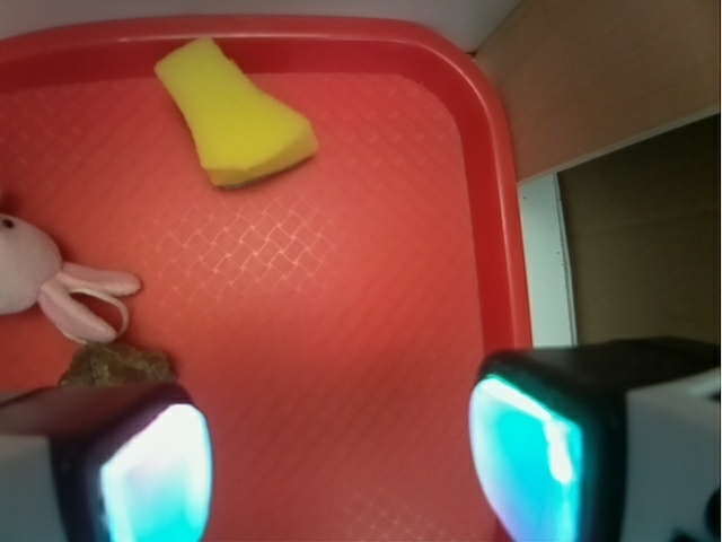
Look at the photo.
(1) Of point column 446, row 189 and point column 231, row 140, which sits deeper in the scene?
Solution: Point column 446, row 189.
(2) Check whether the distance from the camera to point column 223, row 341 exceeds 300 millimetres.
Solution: No.
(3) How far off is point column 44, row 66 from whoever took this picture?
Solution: 142 millimetres.
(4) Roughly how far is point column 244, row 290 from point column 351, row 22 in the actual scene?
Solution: 127 millimetres.
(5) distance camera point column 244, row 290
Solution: 165 millimetres.
